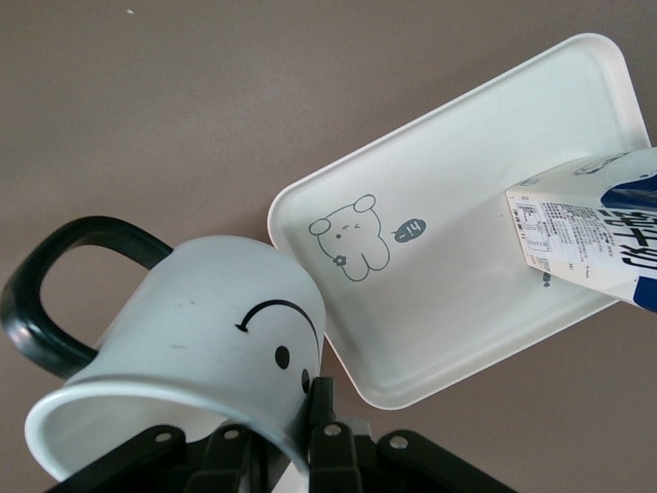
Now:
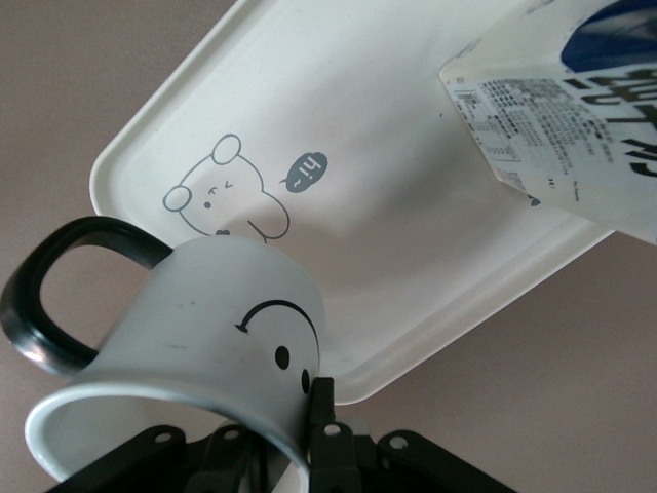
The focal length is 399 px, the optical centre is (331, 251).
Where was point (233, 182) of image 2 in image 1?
[361, 225]
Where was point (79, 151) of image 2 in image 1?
[266, 180]
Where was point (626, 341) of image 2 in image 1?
[591, 401]
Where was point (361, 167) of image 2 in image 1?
[445, 236]
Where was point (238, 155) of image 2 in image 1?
[371, 209]
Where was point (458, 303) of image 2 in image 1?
[484, 345]
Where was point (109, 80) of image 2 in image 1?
[306, 143]
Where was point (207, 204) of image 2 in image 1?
[338, 236]
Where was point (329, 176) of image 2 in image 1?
[423, 236]
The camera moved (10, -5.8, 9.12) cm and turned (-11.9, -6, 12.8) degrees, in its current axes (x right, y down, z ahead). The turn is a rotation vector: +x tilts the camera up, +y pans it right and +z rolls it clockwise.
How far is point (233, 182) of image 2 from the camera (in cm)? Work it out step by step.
Same point in image 1: (361, 225)
Lens distortion: small
Without the rotation = (361, 225) rotated by (11.9, 6, -12.8) degrees = (389, 128)
Disparity in x = 389 - 233 = 156 px
Pixels from centre = 389 - 331 = 58 px
Depth = (focal length · move right - pixels from centre · move ahead) / disparity = (399 · 10 - 58 · 9.12) / 156 = (3990 - 528.96) / 156 = 3461.04 / 156 = 22.2 cm
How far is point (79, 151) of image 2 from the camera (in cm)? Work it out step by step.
Same point in image 1: (266, 180)
Lens distortion: small
Without the rotation = (266, 180) rotated by (11.9, 6, -12.8) degrees = (281, 105)
Disparity in x = 281 - 79 = 202 px
Pixels from centre = 281 - 331 = -50 px
Depth = (focal length · move right - pixels from centre · move ahead) / disparity = (399 · 10 - (-50) · 9.12) / 202 = (3990 - (-456)) / 202 = 4446 / 202 = 22.0 cm
